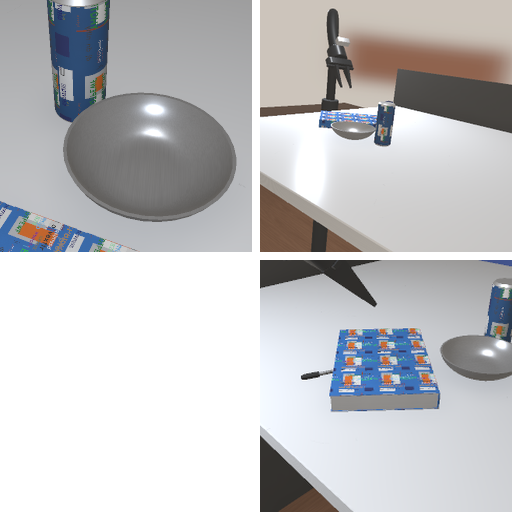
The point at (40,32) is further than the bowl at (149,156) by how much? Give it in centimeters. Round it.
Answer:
By about 15 cm.
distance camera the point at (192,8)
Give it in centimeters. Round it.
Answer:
Somewhere near 61 cm.
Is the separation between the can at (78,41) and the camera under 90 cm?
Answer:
Yes.
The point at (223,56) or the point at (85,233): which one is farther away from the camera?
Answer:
I'd go with the point at (223,56).
